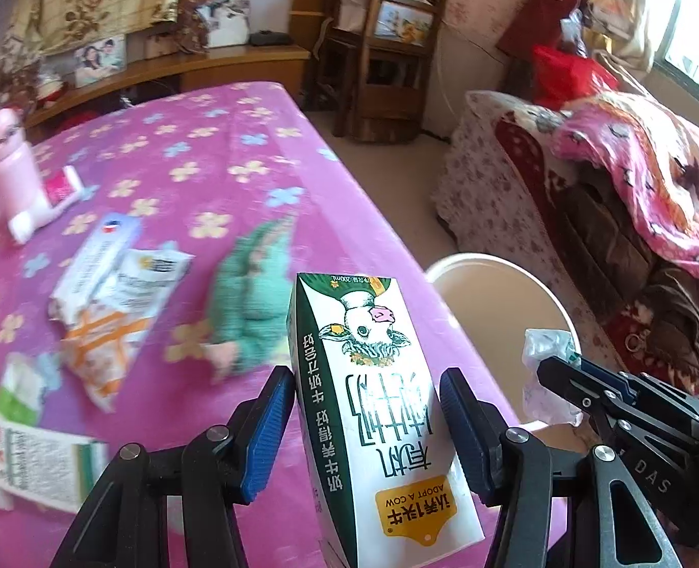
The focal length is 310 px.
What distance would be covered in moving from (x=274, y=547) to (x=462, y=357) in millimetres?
195

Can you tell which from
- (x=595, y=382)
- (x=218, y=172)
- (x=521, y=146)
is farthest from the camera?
(x=521, y=146)

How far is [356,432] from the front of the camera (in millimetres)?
92

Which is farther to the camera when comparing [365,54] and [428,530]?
[365,54]

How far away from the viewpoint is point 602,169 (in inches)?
17.25

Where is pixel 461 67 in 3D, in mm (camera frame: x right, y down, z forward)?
(534, -1092, 1220)

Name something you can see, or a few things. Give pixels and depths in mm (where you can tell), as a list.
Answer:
- milk carton [371, 425]: 94 mm
- green cloth [252, 292]: 177 mm
- pink bottle [12, 168]

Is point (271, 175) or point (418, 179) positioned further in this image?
point (418, 179)

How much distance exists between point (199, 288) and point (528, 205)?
2.340 feet

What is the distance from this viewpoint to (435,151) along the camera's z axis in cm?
146.1

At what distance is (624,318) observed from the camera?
441mm

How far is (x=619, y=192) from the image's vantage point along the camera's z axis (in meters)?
0.434

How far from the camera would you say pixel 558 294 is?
2.011 ft

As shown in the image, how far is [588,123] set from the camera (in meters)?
0.449

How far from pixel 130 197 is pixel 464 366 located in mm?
395

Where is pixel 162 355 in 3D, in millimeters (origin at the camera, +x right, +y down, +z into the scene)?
(-136, 50, 195)

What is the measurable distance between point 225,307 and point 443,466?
145 millimetres

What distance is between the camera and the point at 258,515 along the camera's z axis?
5.59 inches
